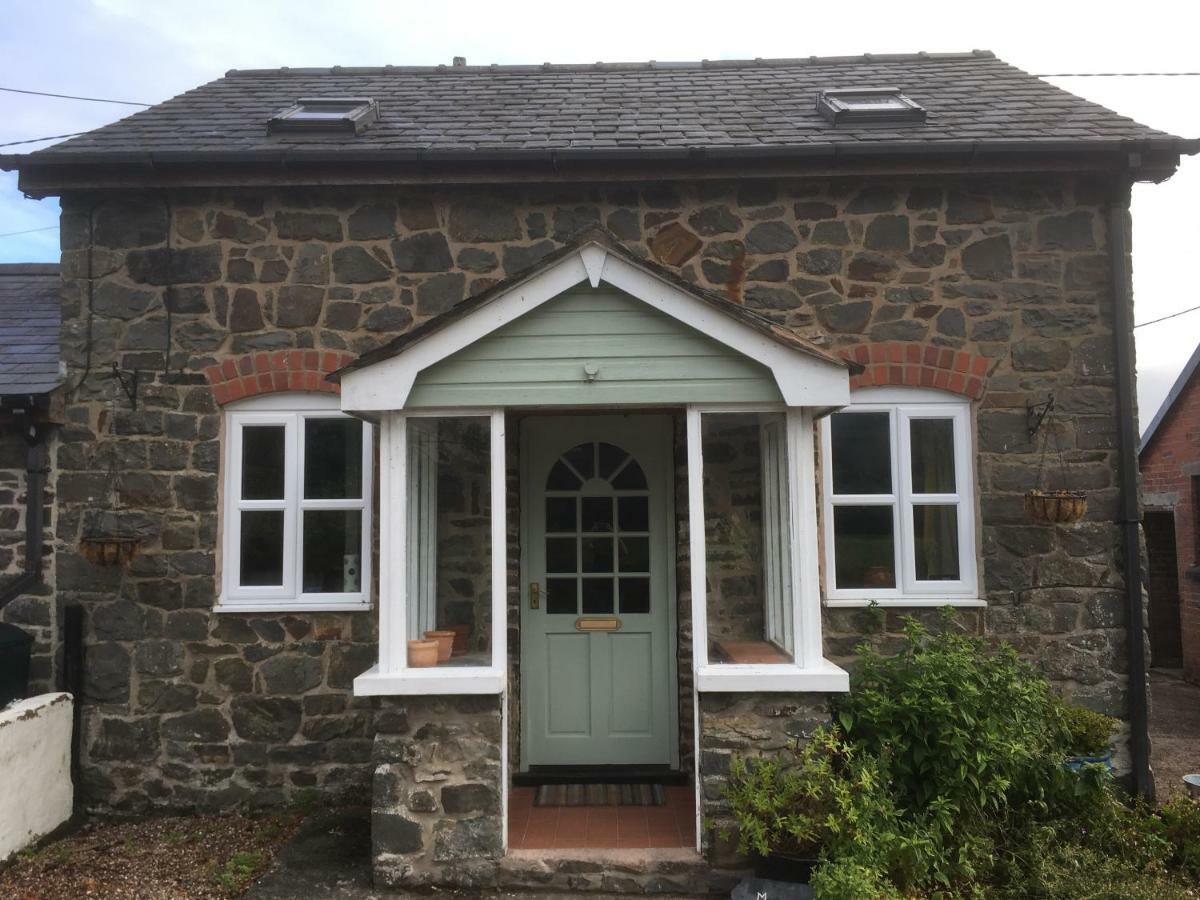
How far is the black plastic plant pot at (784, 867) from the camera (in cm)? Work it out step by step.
Edge pixels: (751, 863), (813, 870)
Actual size ≈ 31.4 cm
Size in pixels = √((813 - 751)² + (870 - 863)²) = 62 px
Focal length ≈ 830 px
Distance = focal length × actual size / size in pixels = 830 × 31.4 / 62 = 420.4 cm
